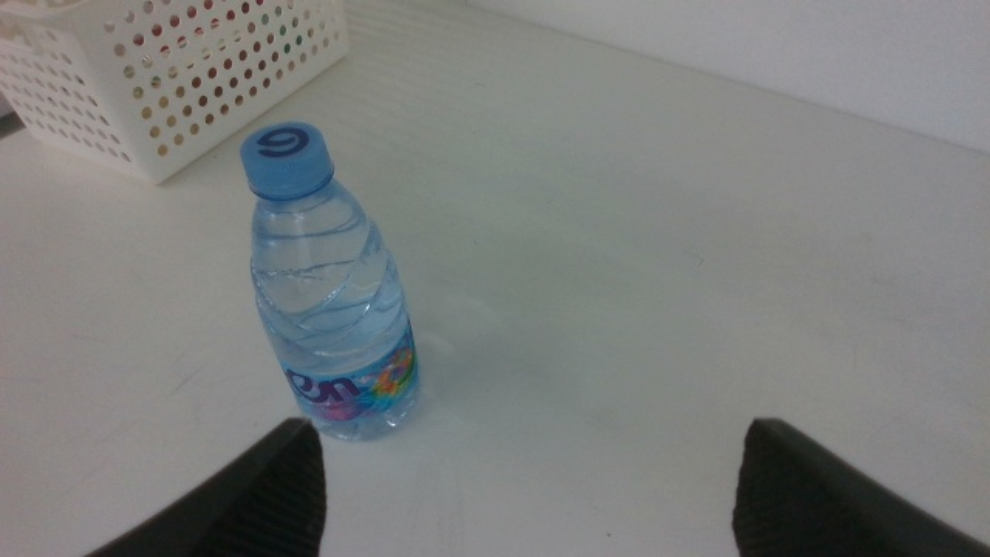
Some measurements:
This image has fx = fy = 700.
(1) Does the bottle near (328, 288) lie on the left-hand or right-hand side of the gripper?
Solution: The bottle near (328, 288) lies to the gripper's left.
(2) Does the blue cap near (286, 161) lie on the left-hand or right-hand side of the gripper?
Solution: The blue cap near (286, 161) lies to the gripper's left.
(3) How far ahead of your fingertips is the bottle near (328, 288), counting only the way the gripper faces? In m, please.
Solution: The along-axis distance from the fingertips to the bottle near (328, 288) works out to 0.168 m.
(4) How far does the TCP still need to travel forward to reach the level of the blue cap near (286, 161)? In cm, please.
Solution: The axial distance from the jaws to the blue cap near (286, 161) is 15.7 cm.
